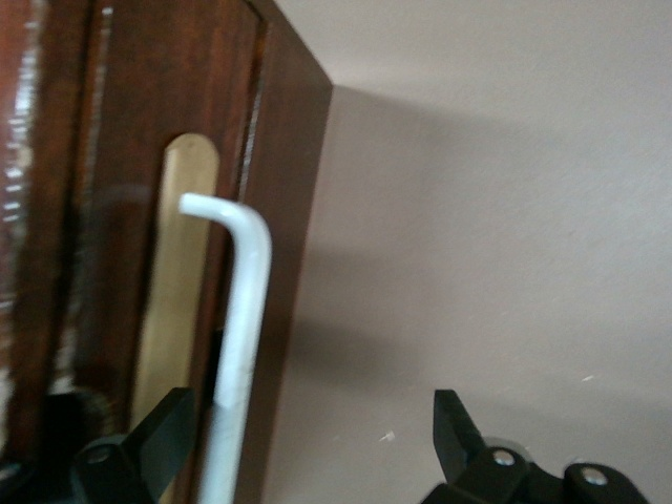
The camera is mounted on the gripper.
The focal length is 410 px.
Q: Give me the depth of the handle at column 245, row 315. I need it in mm. Reply in plain English.
A: Approximately 146 millimeters.
Q: closest to cam between the spot at column 454, row 273 and the spot at column 82, row 205? Reply in plain English.
A: The spot at column 82, row 205 is the nearer one.
Q: Is distance camera to the spot at column 641, row 392 smaller than 100 millimeters?
A: no
Q: Camera distance of the spot at column 216, row 200 in mm? Reply in plain English.
A: The depth is 144 millimeters.
Q: Is the spot at column 587, row 274 in excess of 500 millimeters from the lens?
A: no
